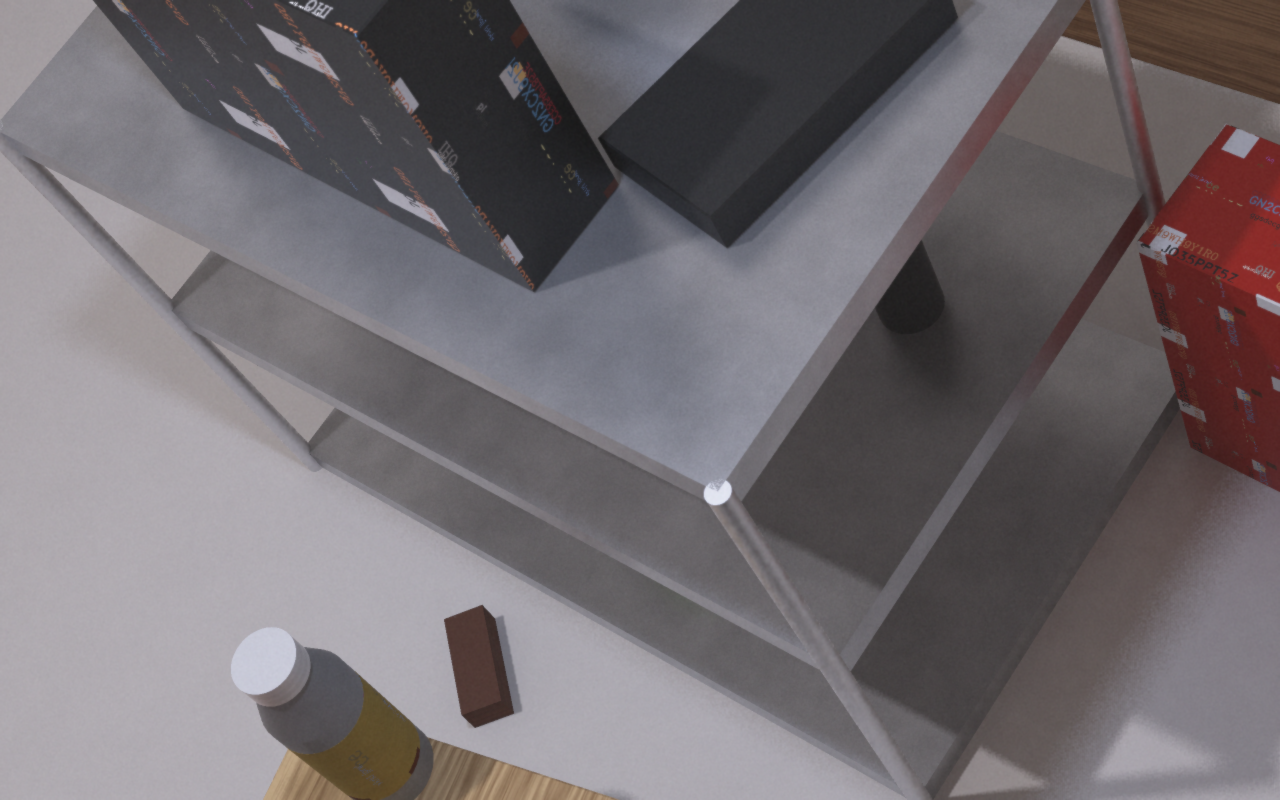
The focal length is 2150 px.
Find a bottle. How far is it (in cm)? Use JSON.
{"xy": [332, 718], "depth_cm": 90.3}
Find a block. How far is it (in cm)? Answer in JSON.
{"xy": [478, 666], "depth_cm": 111.8}
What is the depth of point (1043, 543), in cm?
104.5
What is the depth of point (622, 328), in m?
0.804
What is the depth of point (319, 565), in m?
1.208
